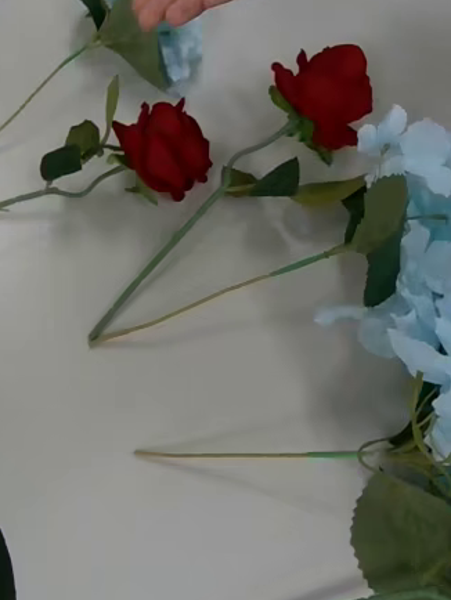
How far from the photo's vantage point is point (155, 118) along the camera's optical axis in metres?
0.43

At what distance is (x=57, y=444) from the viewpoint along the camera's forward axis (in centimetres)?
42.1

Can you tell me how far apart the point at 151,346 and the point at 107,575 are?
0.539 feet

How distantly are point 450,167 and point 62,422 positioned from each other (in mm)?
335

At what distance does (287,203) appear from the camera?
46.4cm

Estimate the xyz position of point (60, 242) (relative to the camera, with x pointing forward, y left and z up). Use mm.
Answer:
(488, 148, 52)

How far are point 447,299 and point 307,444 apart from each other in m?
0.14

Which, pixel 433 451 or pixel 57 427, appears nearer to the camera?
pixel 433 451

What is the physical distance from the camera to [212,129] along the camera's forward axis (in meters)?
0.51

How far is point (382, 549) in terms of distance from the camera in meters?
0.36

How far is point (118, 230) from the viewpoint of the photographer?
1.585ft

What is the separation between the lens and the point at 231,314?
0.43 m

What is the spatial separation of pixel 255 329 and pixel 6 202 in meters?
0.27

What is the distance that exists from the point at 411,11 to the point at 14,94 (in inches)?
16.39

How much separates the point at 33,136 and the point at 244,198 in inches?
9.13

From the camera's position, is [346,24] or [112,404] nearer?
[112,404]

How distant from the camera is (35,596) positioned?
0.38m

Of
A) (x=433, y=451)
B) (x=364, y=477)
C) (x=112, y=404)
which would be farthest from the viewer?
(x=112, y=404)

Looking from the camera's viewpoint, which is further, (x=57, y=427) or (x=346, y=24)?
(x=346, y=24)

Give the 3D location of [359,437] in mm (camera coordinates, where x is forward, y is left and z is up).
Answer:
(385, -94, -97)

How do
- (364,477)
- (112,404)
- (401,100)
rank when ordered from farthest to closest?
(401,100), (112,404), (364,477)

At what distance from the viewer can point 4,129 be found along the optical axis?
1.809 ft

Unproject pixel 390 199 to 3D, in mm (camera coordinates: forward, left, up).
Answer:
(306, -94, 57)
